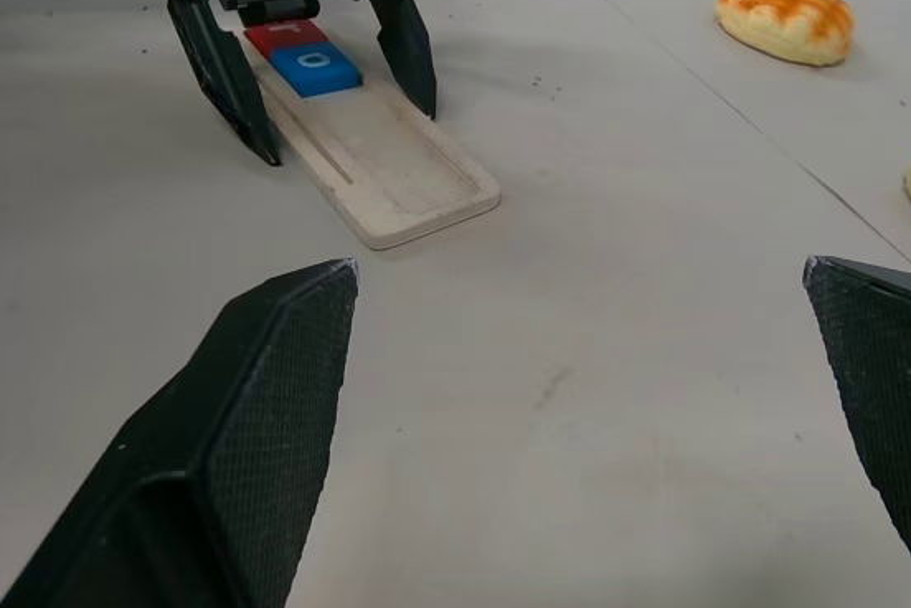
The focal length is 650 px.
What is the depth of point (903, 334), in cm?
7.6
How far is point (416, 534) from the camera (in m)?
0.160
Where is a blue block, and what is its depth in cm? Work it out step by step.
Location: (317, 68)
Edges: (281, 75), (350, 62)
Span in the image = sqrt((350 - 281)^2 + (75 - 62)^2) = 70 px
Actual span ≈ 3.2 cm
Distance from the camera = focal length * actual span / span in the image = 650 * 3.2 / 70 = 29.7 cm
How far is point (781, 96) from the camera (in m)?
0.397
